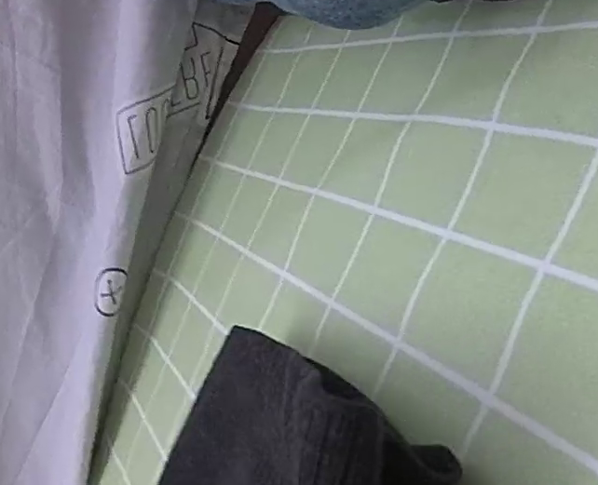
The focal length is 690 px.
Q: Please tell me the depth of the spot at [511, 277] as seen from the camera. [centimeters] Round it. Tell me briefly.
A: The camera is separated from the spot at [511, 277] by 18 cm.
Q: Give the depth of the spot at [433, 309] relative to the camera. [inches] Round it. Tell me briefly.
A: Measured from the camera, the spot at [433, 309] is 8 in away.
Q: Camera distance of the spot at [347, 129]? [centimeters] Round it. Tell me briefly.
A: The z-distance from the camera to the spot at [347, 129] is 30 cm.
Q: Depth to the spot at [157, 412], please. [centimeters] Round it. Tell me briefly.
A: The spot at [157, 412] has a depth from the camera of 37 cm.
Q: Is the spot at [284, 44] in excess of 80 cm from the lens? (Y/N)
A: N
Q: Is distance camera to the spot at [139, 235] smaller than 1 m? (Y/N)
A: Y
